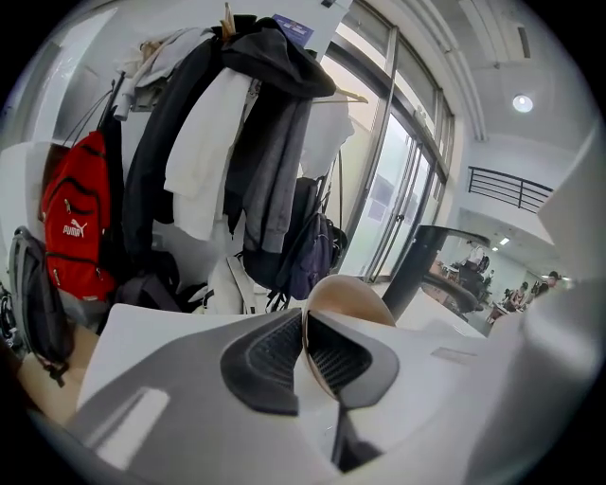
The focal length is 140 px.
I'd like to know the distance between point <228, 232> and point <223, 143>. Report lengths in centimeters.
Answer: Looks like 52 cm.
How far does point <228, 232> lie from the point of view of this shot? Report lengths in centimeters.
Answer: Roughly 71 cm from the viewpoint.
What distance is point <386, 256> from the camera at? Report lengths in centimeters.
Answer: Its depth is about 207 cm.
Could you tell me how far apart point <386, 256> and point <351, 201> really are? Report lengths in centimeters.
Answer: 122 cm
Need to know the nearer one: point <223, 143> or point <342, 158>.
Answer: It looks like point <223, 143> is nearer.
